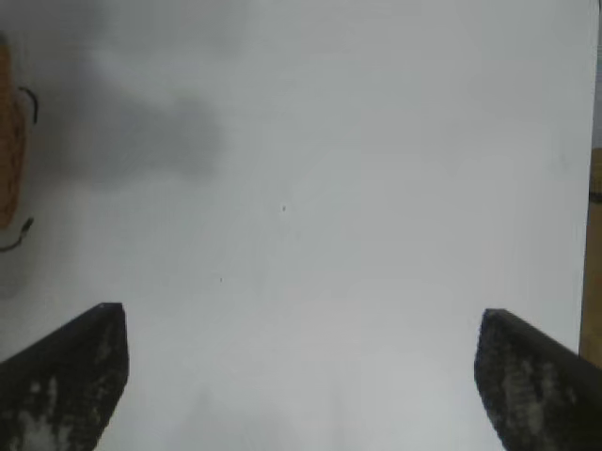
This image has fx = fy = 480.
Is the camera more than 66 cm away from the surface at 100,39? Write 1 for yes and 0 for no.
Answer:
0
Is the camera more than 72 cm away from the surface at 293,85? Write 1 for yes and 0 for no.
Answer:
0
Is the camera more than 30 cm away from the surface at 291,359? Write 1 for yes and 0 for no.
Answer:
1
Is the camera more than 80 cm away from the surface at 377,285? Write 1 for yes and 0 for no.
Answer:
0
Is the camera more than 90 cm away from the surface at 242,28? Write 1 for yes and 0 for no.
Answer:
0
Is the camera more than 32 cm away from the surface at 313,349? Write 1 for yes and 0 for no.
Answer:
1
